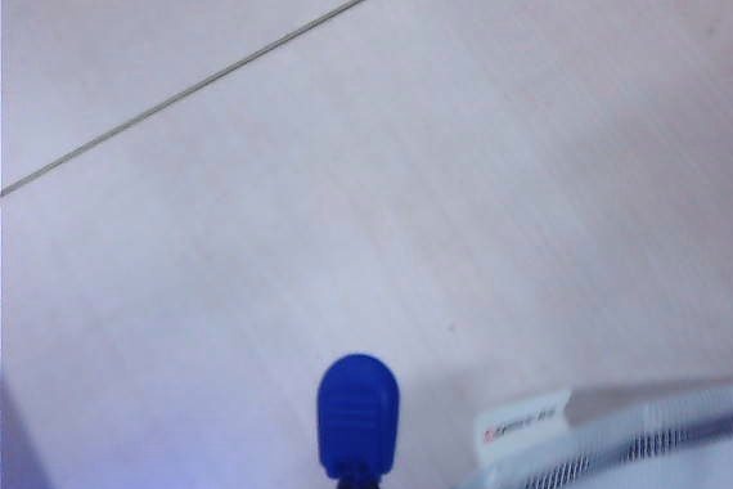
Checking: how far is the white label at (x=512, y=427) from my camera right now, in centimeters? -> Maybe 24.6 centimeters.
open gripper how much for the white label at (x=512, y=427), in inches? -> About 0.7 inches, judging by the image.
